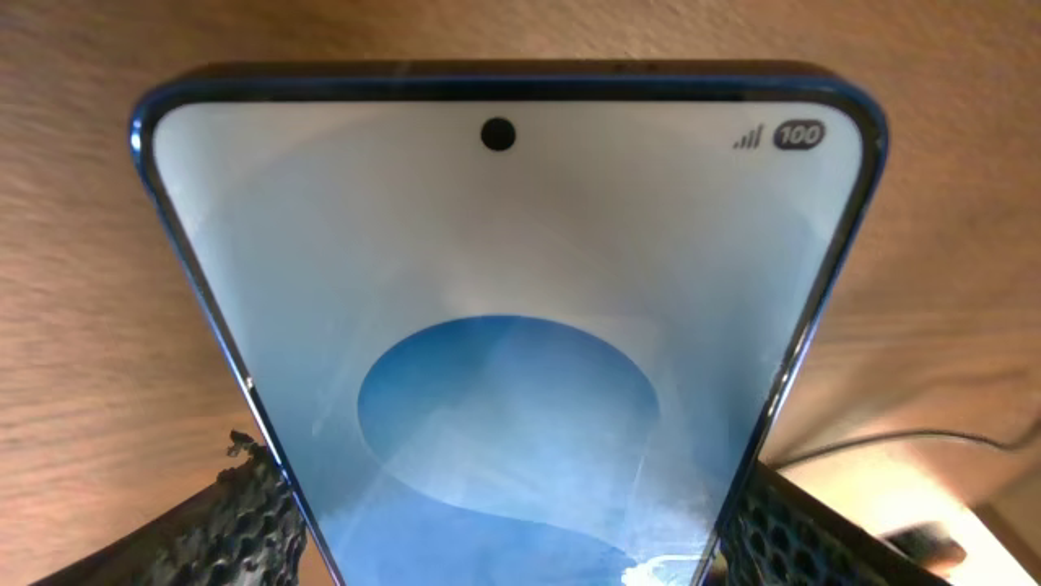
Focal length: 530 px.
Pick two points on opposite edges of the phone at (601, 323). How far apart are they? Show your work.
Actual size: about 7.6 cm
Opposite edges: (212, 323), (815, 323)
Apparent size = 815 - 212 = 603 px
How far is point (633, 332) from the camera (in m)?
0.066
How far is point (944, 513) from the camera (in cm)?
66.7
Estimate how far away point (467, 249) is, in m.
0.060
